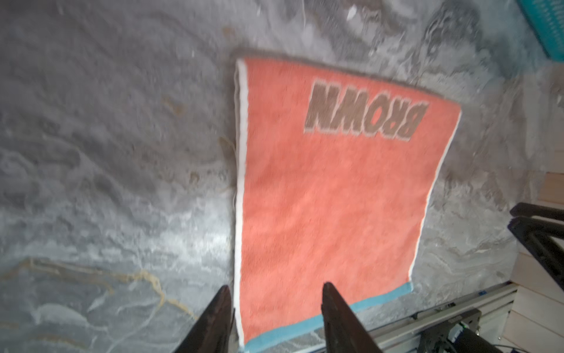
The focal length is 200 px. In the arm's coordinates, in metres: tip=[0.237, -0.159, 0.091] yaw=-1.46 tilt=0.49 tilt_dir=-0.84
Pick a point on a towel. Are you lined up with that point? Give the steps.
Towel: at (343, 140)
Where the gripper would land: (236, 230)
Offset right in the picture: about 0.105 m
Offset up in the picture: about 0.069 m
Picture right, in the arm's axes = (cos(yaw), sin(yaw)) = (cos(-1.46), sin(-1.46)) = (0.111, -0.994)
Picture up, in the arm's axes = (-sin(yaw), cos(yaw)) = (0.994, 0.111)
Move = offset right * picture right + offset up * picture up = 0.105 * (0.111, -0.994) + 0.069 * (0.994, 0.111) = (0.080, -0.097) m
Goal = tip + move = (0.237, -0.159) + (0.080, -0.097) = (0.317, -0.256) m
Distance to move = sqrt(0.080^2 + (-0.097)^2) = 0.126 m
Lined up (within 0.02 m)? 0.126 >= 0.02, so no
